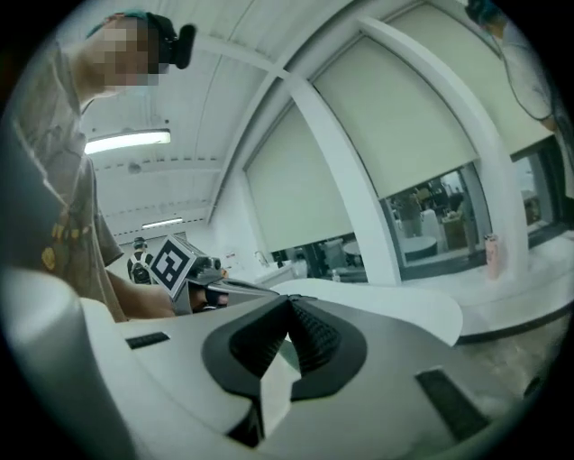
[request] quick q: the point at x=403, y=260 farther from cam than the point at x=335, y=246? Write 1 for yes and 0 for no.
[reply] 0
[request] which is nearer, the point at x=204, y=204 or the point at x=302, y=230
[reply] The point at x=302, y=230.
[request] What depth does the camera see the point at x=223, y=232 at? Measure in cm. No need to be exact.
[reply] 362cm.
